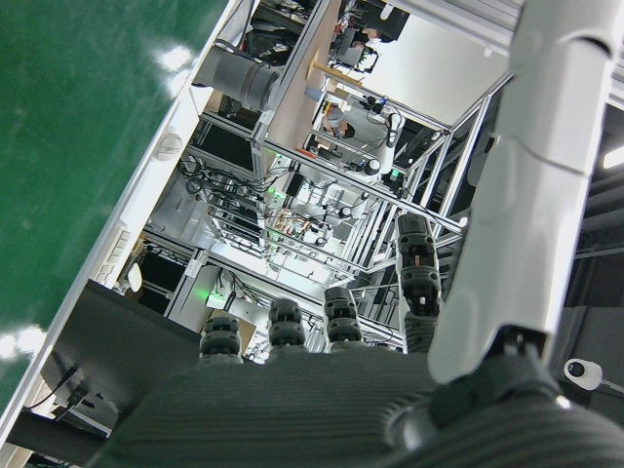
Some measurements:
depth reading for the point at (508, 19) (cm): 49
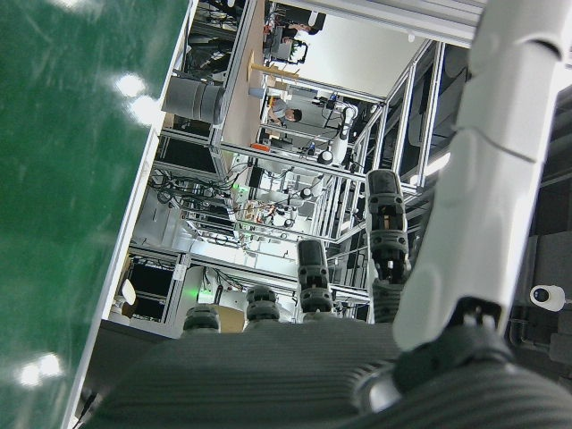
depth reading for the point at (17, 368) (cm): 16
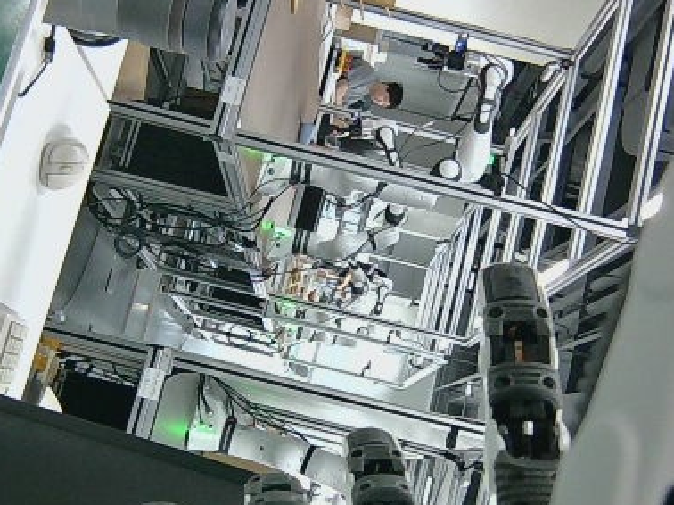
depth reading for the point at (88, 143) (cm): 120
